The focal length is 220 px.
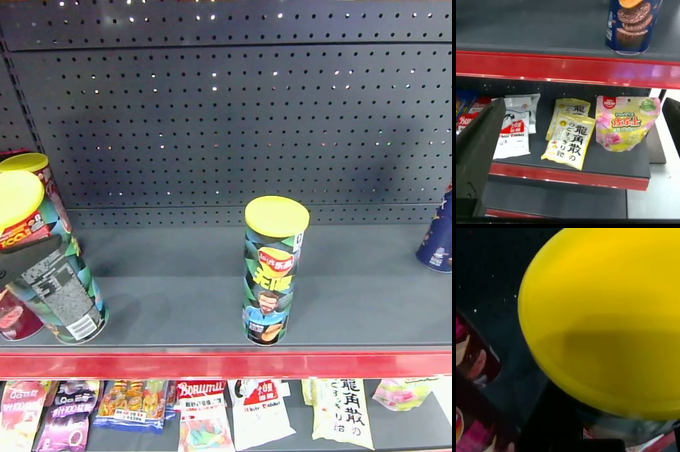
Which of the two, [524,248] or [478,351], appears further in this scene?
[524,248]

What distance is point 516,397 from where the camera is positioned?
35.5 cm

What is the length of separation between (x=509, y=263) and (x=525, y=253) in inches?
1.28

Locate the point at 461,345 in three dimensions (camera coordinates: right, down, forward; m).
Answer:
(-0.134, 0.008, 0.314)

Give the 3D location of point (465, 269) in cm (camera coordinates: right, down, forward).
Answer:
(-16.2, -11.3, 39.4)

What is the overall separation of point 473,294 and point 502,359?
0.416 feet

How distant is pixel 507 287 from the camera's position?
1.438ft

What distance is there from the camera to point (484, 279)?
0.416 meters

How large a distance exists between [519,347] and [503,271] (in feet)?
0.443

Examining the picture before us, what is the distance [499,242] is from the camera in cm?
38.2

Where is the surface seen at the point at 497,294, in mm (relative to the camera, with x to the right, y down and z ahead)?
(-126, -84, 440)

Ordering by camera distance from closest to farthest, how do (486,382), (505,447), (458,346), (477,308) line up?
(505,447)
(458,346)
(486,382)
(477,308)

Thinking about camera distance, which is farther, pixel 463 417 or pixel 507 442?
pixel 507 442

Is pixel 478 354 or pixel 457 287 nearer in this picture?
pixel 478 354

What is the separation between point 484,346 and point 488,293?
0.413ft

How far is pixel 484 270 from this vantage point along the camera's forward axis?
0.405m

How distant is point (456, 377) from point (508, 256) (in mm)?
287

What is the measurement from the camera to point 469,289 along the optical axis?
419mm

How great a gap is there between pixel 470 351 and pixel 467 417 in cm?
16.5

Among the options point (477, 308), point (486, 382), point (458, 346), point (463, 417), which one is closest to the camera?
point (463, 417)

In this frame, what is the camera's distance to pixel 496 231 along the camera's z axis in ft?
1.217

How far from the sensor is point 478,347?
0.336 metres

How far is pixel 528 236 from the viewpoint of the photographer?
1.283 ft
